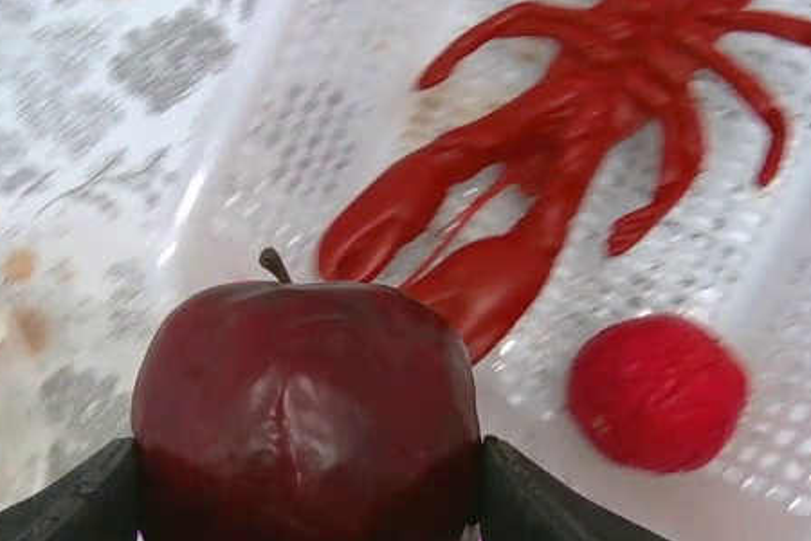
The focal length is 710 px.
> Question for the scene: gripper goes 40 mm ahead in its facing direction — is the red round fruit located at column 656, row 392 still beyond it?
Yep.
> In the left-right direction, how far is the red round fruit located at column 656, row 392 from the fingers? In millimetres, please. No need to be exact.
127 mm right.
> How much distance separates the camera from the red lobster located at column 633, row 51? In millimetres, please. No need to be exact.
Approximately 288 mm.
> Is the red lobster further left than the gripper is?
Nope.
